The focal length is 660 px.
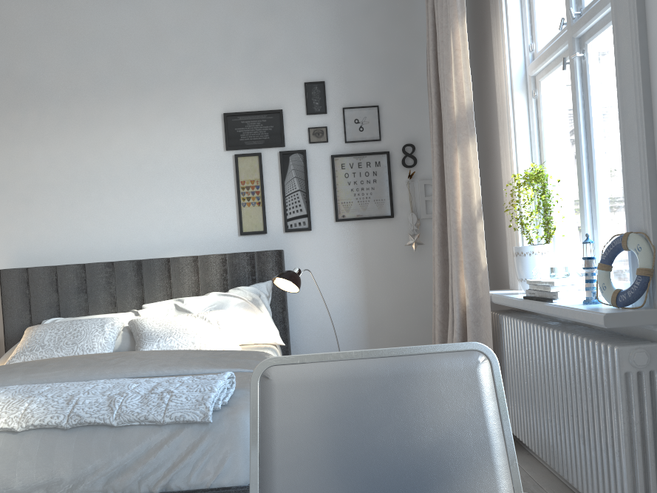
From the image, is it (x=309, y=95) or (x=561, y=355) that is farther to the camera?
(x=309, y=95)

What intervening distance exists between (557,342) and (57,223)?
3072 mm

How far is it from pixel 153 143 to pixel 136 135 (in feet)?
0.38

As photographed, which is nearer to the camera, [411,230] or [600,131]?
[600,131]

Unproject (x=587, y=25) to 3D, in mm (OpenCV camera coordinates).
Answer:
(957, -814, 2428)

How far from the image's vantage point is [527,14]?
3082mm

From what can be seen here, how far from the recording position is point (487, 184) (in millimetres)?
3659

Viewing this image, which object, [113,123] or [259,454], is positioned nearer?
[259,454]

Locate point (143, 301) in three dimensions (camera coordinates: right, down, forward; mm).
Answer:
(-1102, 330, 3900)

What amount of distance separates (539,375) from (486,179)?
142 centimetres

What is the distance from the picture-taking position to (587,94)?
99.1 inches

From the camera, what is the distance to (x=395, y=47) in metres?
4.13

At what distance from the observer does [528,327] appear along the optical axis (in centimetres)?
264

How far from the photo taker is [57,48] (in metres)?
4.09

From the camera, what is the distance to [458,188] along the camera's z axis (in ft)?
10.6

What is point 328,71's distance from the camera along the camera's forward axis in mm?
4120

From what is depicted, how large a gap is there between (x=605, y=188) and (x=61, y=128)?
3.18 metres

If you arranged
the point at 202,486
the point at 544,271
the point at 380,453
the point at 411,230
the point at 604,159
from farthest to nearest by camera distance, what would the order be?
the point at 411,230
the point at 544,271
the point at 604,159
the point at 202,486
the point at 380,453

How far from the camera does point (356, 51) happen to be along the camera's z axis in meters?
4.13

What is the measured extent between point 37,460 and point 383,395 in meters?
1.24

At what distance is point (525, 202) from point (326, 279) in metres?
1.52

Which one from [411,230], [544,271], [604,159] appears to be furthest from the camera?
[411,230]

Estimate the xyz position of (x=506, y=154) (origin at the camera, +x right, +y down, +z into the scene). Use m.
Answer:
(0.87, -0.45, 3.20)
